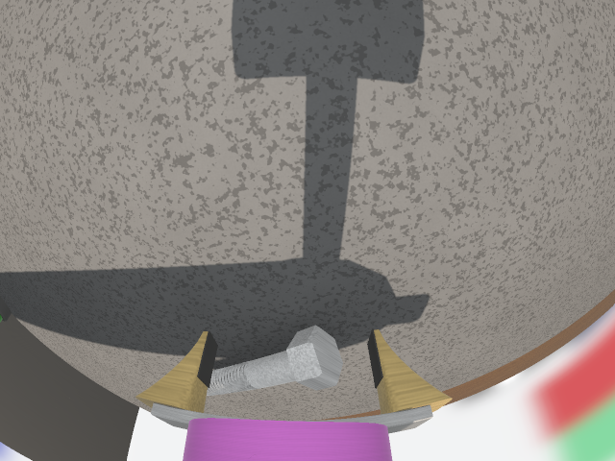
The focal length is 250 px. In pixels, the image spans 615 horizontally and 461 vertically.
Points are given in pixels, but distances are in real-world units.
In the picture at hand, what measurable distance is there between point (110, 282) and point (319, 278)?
123 mm

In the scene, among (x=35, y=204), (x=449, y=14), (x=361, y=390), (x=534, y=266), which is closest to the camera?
(x=449, y=14)

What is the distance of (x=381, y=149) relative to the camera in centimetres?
7.7

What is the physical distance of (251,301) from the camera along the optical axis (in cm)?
12.0

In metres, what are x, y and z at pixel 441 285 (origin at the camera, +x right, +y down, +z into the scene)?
(0.070, 0.029, 0.117)

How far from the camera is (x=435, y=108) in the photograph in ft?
0.223

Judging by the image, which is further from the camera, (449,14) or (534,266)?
(534,266)

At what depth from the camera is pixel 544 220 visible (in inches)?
3.68

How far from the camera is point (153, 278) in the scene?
0.367ft

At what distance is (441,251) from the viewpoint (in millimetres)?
103

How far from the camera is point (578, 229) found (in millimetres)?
97

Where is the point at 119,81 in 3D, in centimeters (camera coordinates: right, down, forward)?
(-6.4, -5.1, 5.9)

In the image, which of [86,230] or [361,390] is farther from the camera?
[361,390]

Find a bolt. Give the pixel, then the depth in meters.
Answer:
[305,358], 0.113 meters

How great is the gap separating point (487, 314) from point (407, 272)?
9.4 cm

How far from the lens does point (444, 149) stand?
76 millimetres

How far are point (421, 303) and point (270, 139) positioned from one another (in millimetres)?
112

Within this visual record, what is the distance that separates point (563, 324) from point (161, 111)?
41.8 centimetres
